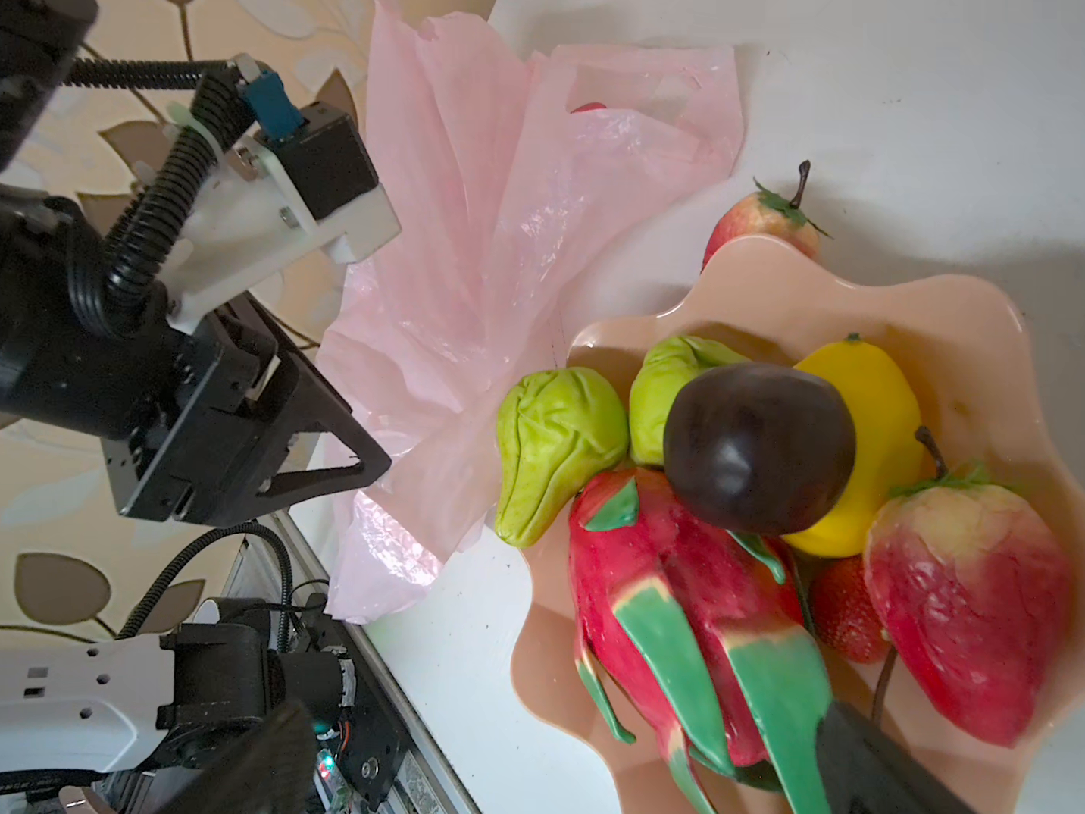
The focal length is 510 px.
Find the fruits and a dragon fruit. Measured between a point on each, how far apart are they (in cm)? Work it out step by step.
Fruits: at (757, 448), depth ≈ 16.2 cm
Dragon fruit: at (671, 588), depth ≈ 18.7 cm
Offset across the image ≈ 5.3 cm
Depth offset = 18.7 - 16.2 = 2.5 cm
Total distance = √(offset across the image² + depth offset²) = √(5.3² + 2.5²) = 5.9 cm
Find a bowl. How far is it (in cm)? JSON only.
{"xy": [989, 358], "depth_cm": 17.9}
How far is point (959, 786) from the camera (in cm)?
16.6
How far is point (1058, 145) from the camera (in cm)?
22.6
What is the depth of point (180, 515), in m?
0.201
